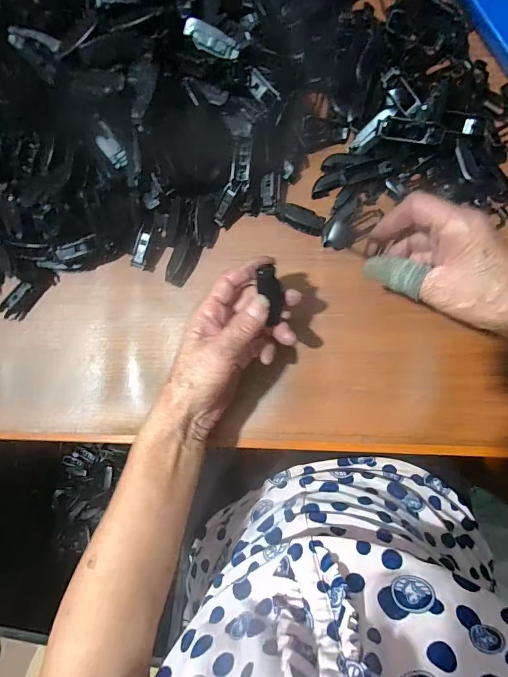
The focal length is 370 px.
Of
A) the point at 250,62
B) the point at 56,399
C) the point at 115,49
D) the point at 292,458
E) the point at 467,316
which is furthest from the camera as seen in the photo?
the point at 292,458

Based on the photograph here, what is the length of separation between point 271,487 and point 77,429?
225 mm

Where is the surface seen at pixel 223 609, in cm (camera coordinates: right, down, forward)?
(-2.5, 22.5, 30.5)

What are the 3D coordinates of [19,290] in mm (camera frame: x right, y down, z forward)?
(-239, -49, 375)

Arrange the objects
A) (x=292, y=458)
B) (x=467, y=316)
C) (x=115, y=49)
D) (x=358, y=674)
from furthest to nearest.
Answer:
(x=292, y=458) > (x=115, y=49) > (x=467, y=316) > (x=358, y=674)

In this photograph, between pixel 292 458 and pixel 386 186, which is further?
pixel 292 458

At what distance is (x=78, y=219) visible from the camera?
336 mm

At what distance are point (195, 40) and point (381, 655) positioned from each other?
19.16 inches

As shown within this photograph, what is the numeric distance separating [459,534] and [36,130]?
22.83 inches

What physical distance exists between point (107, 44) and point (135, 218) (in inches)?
5.33

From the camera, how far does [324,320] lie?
358 mm

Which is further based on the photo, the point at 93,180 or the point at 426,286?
the point at 93,180

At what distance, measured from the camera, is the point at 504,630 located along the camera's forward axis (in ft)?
0.786

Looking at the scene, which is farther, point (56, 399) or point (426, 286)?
point (56, 399)

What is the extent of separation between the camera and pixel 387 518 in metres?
0.358

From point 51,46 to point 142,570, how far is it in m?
0.429

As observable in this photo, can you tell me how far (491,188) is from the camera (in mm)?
347

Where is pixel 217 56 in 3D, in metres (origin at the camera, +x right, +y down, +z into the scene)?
(-0.032, -0.251, 0.326)

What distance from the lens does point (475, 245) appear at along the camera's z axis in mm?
239

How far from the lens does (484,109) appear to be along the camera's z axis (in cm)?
36.4

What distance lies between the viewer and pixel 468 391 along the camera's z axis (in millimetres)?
354

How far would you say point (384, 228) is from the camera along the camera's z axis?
279mm

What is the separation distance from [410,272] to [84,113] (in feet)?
0.990
